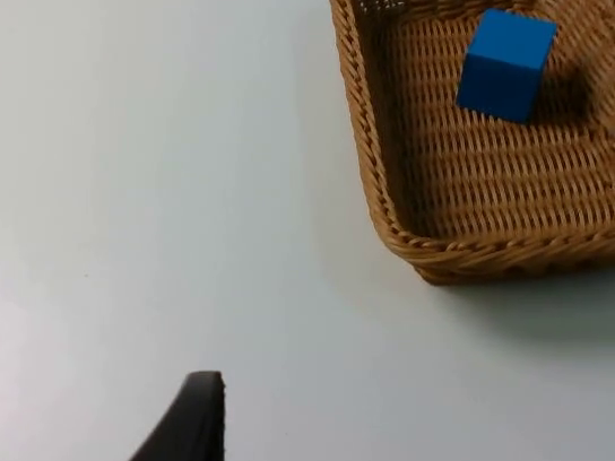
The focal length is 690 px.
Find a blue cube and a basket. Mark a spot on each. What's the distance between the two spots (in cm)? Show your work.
Blue cube: at (504, 62), depth ≈ 45.7 cm
Basket: at (357, 105), depth ≈ 44.5 cm
Difference across the image ≈ 10.2 cm
Depth difference = 45.7 - 44.5 = 1.2 cm
Total distance = √(difference across the image² + depth difference²) = √(10.2² + 1.2²) = 10.3 cm
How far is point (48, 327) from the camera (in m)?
0.443
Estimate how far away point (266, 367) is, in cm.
41.5
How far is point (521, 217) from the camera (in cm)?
44.6
